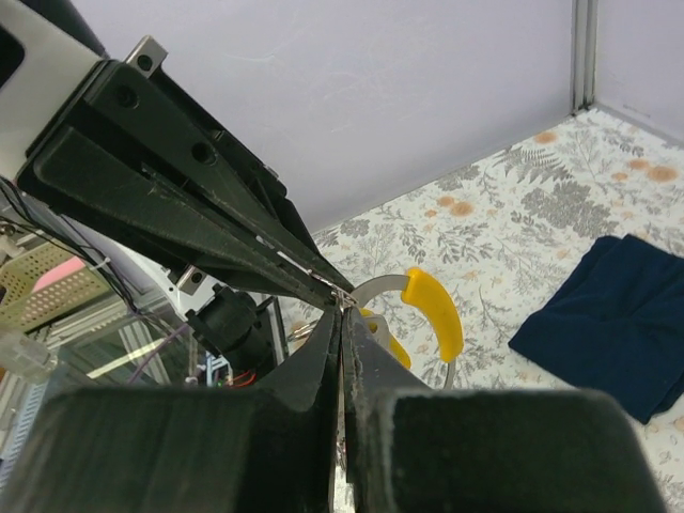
Point (49, 146) nearer to the lens than point (636, 154)? Write 1 for yes and 0 for no.
1

For this image, determine the depth of point (94, 99). Answer in a sentence.
The depth is 14.4 centimetres.

point (509, 480) further than 6 centimetres from cam
Write 1 for yes and 0 for no.
0

which one closer to camera, point (242, 210) or point (29, 372)? Answer in a sentence.
The closer one is point (242, 210).

Can you estimate how far point (49, 146) is from point (509, 480)? Answer in a sentence.
The distance is about 17.1 centimetres.

